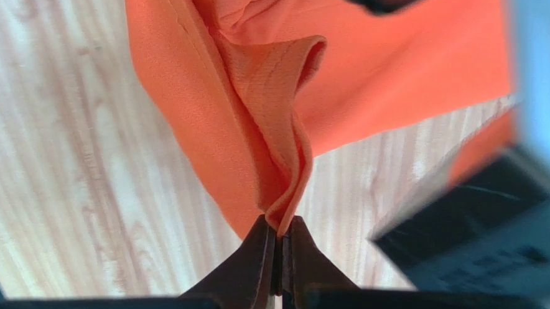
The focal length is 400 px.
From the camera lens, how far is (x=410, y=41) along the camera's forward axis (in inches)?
9.91

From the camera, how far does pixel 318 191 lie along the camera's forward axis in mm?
286

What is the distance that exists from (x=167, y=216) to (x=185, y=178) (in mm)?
27

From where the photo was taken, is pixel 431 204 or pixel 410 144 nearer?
pixel 431 204

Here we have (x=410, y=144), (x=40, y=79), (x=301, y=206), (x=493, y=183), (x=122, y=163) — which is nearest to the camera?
(x=493, y=183)

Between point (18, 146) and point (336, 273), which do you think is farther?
point (18, 146)

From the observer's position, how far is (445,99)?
285 mm

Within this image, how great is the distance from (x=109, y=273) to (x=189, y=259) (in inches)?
1.93

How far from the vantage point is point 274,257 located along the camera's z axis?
0.101 meters

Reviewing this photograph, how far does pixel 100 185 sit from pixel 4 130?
51mm

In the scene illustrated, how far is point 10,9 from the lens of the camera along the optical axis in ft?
0.554

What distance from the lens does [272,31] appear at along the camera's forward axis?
0.219 metres

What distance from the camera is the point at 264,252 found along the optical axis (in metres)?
0.102

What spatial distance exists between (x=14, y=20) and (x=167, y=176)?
0.103 meters

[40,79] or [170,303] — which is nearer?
[170,303]

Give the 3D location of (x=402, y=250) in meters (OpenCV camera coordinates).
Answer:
(0.024, 0.018, 0.074)

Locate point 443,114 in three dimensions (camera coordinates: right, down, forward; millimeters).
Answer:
(129, -30, 309)

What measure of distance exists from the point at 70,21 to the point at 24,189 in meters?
0.086

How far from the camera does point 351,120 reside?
0.854 ft

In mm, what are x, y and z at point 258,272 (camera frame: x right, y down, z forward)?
(-4, 26, 88)

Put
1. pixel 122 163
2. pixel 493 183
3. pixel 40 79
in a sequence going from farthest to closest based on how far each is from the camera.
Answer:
1. pixel 122 163
2. pixel 40 79
3. pixel 493 183

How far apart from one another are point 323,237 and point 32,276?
0.195 metres

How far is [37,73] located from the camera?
18.2cm
